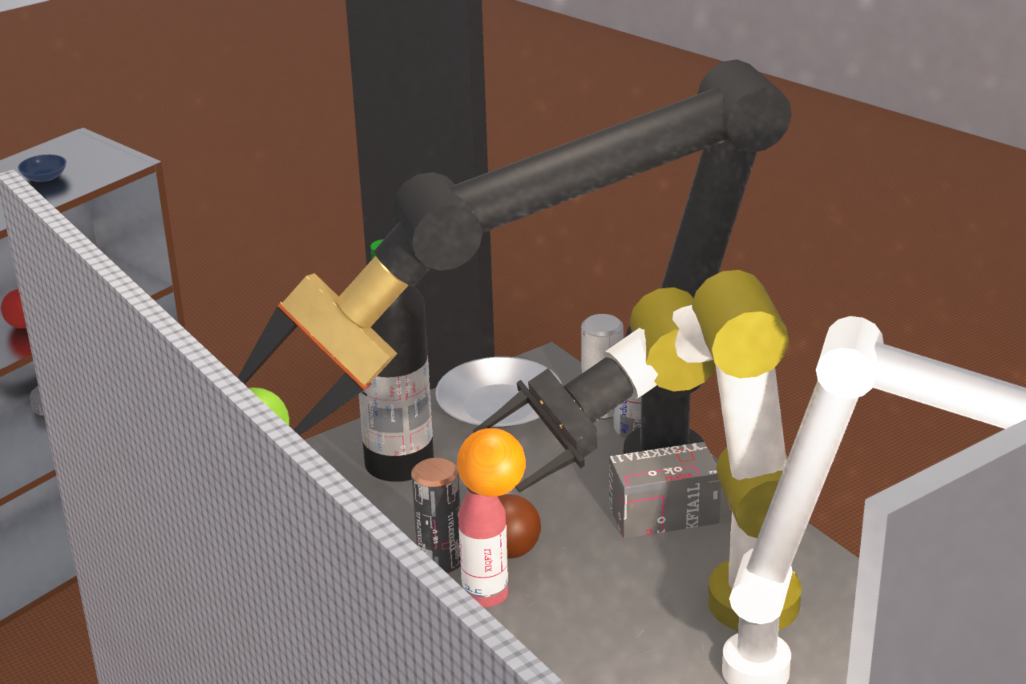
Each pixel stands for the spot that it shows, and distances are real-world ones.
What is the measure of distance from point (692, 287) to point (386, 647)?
2.584 ft

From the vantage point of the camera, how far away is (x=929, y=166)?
493.7 cm

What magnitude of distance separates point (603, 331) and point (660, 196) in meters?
2.671

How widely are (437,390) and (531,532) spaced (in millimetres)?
358

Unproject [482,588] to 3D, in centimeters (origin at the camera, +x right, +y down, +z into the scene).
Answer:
(-3.4, 27.6, 193.6)

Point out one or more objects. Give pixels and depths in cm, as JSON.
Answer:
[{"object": "box", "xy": [664, 489], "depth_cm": 202.4}]

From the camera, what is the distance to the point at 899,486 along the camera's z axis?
1.138 metres

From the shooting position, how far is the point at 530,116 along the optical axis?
5.301 metres

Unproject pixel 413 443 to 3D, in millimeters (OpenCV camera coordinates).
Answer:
(-123, 125, 2135)

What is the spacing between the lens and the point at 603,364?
1801mm

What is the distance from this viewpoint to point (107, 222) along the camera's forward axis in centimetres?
344.4

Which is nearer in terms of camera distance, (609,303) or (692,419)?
(692,419)

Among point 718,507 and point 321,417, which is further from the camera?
point 718,507

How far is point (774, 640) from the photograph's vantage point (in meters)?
1.803

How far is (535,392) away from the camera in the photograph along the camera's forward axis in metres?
1.791

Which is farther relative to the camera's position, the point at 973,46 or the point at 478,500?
the point at 973,46

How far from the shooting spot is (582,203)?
4.796 meters

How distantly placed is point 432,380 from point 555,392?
86.52 inches
